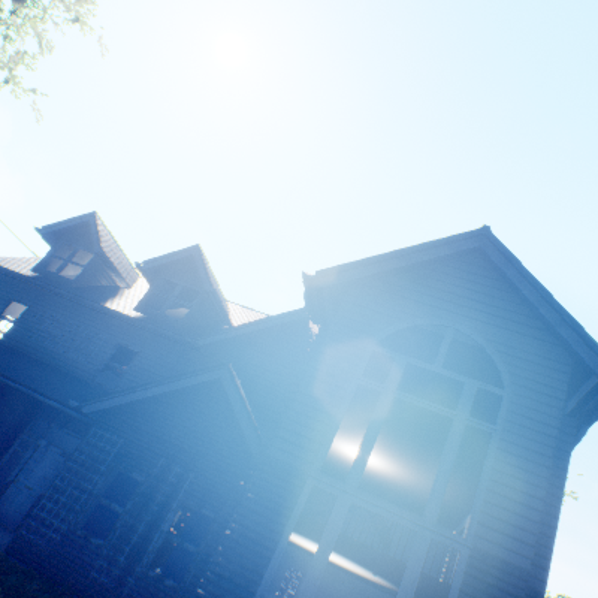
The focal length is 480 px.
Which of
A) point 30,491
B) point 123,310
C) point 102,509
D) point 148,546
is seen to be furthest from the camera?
point 123,310

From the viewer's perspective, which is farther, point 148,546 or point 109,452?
point 109,452

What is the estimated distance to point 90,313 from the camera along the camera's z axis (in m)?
17.6

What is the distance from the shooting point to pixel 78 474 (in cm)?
1172

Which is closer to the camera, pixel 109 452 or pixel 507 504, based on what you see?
pixel 507 504

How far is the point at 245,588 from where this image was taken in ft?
21.8

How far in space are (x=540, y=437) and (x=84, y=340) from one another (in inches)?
584

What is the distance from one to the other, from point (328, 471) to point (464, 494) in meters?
7.96

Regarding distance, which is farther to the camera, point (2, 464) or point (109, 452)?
point (2, 464)

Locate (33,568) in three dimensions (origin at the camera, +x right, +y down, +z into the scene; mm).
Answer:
(-5525, 5690, 10310)

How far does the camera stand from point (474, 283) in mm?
8946

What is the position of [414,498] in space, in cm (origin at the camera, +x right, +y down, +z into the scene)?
(482, 825, 1921)

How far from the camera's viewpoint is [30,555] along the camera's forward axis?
426 inches

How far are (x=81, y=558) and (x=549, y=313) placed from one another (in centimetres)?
1084

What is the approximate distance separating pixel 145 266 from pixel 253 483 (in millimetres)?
12419

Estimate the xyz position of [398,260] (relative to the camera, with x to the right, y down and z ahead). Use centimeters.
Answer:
(188, -69, 883)

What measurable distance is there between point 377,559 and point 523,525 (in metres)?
6.53

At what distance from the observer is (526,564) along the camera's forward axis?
20.6ft

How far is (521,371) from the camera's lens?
7839 mm

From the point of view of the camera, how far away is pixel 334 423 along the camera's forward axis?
7781 millimetres

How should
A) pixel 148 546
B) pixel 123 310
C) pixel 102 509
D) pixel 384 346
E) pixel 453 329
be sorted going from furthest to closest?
pixel 123 310, pixel 102 509, pixel 148 546, pixel 384 346, pixel 453 329

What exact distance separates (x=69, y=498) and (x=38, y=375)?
5483 mm

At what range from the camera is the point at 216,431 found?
11.8 metres
